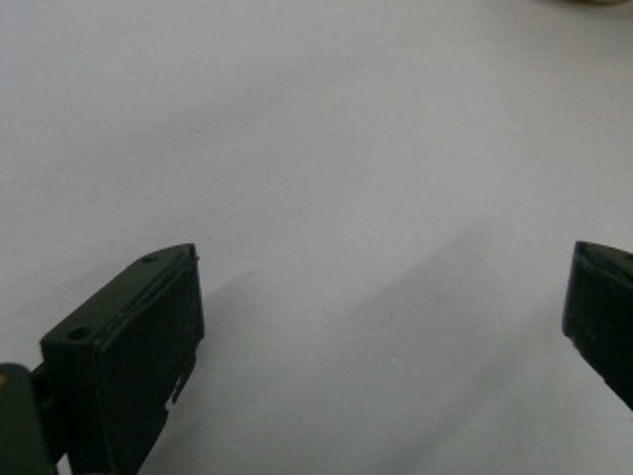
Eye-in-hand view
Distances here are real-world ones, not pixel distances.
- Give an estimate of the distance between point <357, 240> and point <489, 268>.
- 4.0cm
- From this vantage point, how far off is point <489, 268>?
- 12.2cm
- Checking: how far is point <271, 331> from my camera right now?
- 11.1cm
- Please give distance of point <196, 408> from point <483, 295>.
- 8.1cm
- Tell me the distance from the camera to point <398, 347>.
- 11.1cm
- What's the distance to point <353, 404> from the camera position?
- 10.5cm
